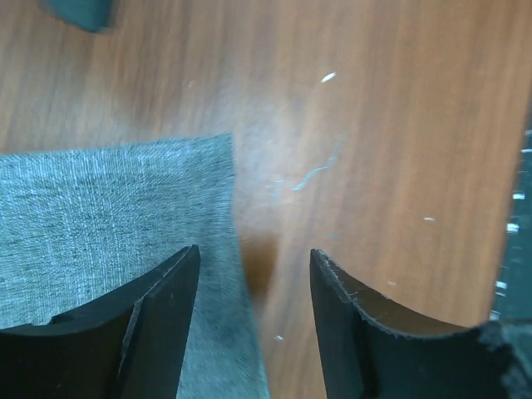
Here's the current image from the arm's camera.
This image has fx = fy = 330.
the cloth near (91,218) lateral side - Left.
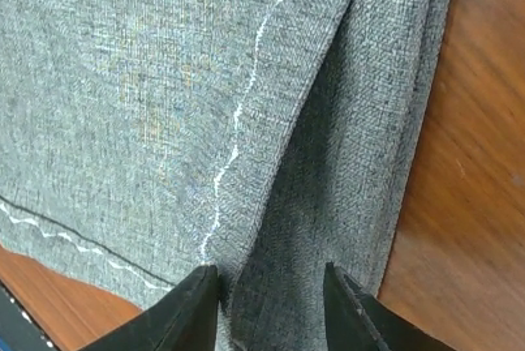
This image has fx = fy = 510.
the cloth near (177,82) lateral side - Left.
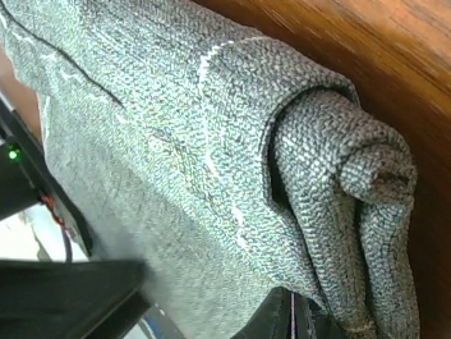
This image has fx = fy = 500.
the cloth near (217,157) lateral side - Left.
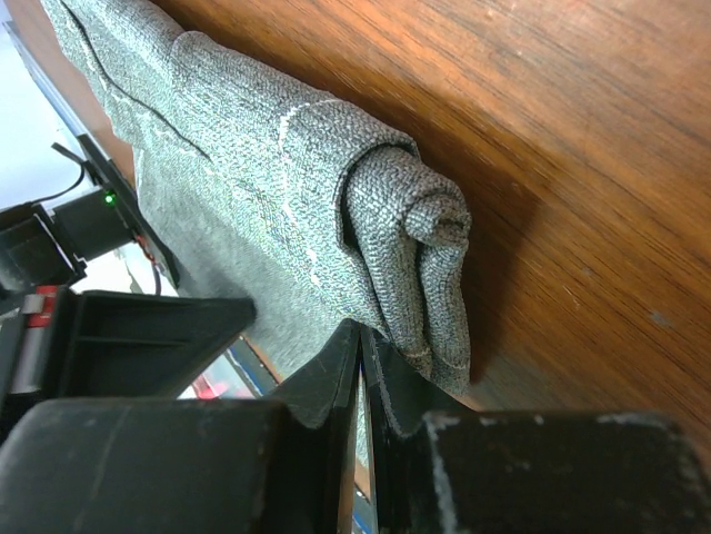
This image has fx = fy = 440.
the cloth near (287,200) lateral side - Left.
